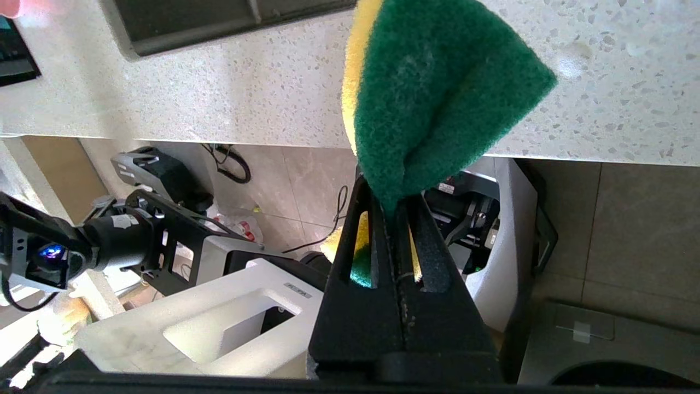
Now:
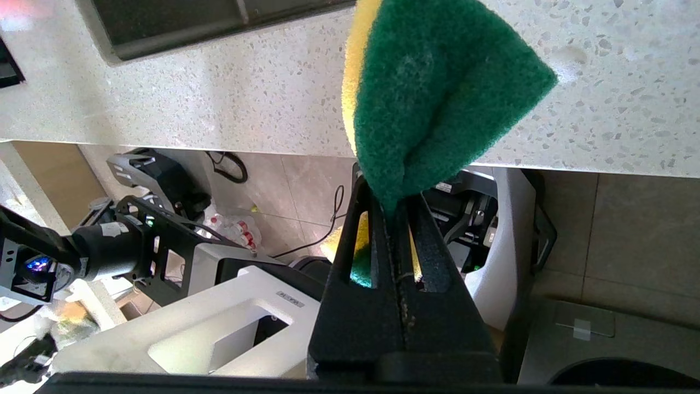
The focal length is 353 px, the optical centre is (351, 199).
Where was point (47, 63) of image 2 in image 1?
[64, 59]
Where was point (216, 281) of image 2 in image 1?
[225, 272]
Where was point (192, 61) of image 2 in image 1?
[211, 56]
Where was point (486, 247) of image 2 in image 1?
[488, 249]
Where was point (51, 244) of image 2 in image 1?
[61, 233]
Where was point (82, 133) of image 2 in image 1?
[96, 127]
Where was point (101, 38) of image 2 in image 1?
[121, 34]
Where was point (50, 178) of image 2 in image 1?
[53, 175]
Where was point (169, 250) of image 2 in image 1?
[178, 243]
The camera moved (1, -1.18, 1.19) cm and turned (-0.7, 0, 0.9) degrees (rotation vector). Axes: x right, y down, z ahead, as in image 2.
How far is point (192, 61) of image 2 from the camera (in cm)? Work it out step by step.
Match in image 1: (211, 56)
Lens distortion: small
Corrected for the turn = (211, 56) rotated by (0.7, 0, -0.9) degrees = (208, 53)
Parallax in x = 208 − 192 = 16 px
Pixels from centre = 208 − 351 = -143 px
Depth = (focal length × move right − pixels from centre × move ahead) ÷ parallax = (353 × 1 − (-143) × 1.19) ÷ 16 = (353 − (-170.17)) ÷ 16 = 523.17 ÷ 16 = 32.7 cm
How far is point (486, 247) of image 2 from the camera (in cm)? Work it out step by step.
Match in image 1: (488, 249)
Lens distortion: small
Corrected for the turn = (488, 249) rotated by (0.7, 0, -0.9) degrees = (489, 242)
Parallax in y = 242 − 247 = -5 px, too small to triangulate
Depth by eye ≈ 105.1 cm
